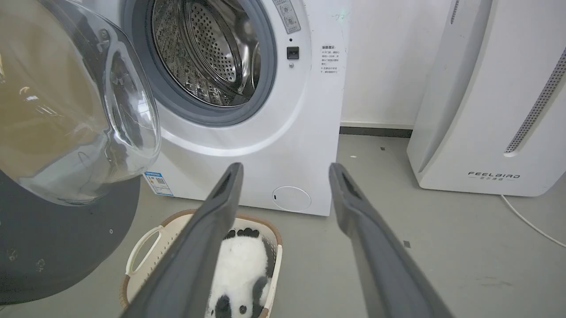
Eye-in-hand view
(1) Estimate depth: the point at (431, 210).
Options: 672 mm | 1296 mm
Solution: 672 mm
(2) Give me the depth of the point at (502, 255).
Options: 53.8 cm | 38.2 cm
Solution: 53.8 cm
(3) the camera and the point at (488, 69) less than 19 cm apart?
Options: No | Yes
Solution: No
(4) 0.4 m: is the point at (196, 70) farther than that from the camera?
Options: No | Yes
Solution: Yes
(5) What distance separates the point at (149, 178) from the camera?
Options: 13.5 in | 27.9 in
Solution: 27.9 in
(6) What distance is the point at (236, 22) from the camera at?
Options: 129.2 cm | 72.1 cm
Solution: 72.1 cm
